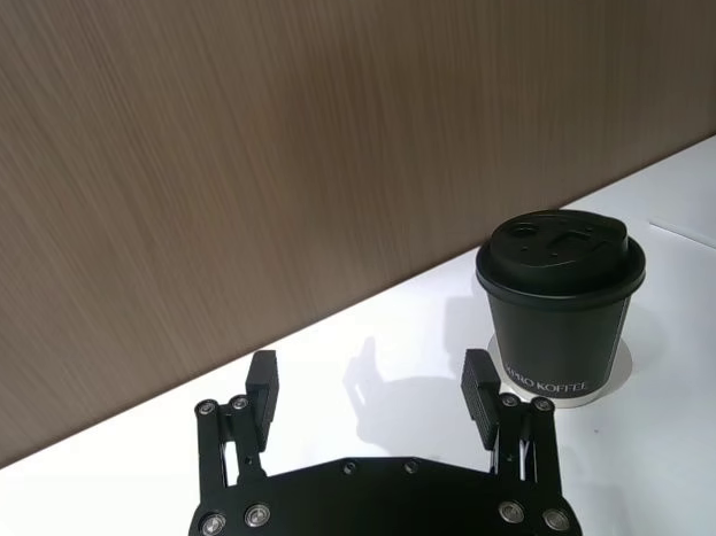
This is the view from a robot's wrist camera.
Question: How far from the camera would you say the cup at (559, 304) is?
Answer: Around 22.5 centimetres

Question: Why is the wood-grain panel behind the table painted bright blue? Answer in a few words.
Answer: It isn't blue; it's brown.

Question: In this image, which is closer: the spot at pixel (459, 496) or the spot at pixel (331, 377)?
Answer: The spot at pixel (459, 496)

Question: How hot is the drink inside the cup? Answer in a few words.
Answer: Can't tell from the photo.

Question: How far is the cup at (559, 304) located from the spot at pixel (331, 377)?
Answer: Around 19.2 centimetres

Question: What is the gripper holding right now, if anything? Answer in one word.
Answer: Nothing

